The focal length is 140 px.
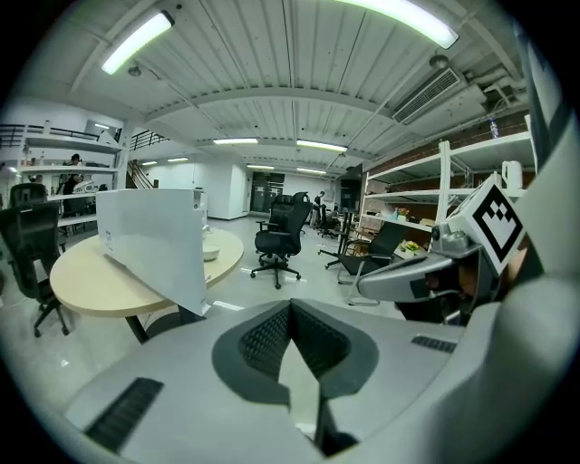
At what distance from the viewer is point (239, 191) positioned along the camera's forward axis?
5524 millimetres

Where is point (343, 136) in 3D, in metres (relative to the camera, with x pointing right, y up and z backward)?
(1.338, 2.361, -2.906)

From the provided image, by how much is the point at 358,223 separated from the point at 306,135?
2.675 m

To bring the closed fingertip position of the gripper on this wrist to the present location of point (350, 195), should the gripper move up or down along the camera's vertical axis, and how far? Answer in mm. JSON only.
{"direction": "up", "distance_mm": 663}

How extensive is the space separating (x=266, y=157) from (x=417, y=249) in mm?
5529

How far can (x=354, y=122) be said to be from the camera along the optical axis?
7.364ft

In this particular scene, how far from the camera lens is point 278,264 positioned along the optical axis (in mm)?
1890

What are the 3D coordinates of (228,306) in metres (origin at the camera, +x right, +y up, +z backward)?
(-0.582, -0.732, -1.166)

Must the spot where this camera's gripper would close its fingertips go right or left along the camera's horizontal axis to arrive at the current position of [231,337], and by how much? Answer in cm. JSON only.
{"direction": "left", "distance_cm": 3.6}

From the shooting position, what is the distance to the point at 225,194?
5.103 meters

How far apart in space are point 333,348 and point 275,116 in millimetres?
3523

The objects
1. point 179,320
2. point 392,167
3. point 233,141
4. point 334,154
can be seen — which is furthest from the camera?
point 334,154

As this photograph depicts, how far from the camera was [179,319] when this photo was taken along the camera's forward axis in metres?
0.818

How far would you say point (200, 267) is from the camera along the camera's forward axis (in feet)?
0.747

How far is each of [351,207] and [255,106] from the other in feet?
8.821

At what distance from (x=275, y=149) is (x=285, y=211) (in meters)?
2.943

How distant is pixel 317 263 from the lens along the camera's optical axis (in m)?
2.524

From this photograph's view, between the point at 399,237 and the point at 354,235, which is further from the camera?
the point at 354,235

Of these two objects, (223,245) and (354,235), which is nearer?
(223,245)

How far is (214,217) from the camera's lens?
532.0 cm

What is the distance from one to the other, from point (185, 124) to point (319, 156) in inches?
164.02

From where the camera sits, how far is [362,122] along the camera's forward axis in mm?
2165

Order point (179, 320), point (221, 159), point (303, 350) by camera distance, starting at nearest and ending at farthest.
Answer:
point (303, 350)
point (179, 320)
point (221, 159)

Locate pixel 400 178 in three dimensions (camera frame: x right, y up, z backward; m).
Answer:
(2.189, 1.048, -2.190)

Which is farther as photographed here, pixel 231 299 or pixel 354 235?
pixel 354 235

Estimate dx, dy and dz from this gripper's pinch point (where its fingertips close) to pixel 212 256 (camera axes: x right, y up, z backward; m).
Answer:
(-0.316, -0.051, -0.397)

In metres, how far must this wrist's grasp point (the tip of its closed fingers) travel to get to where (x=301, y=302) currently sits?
0.013
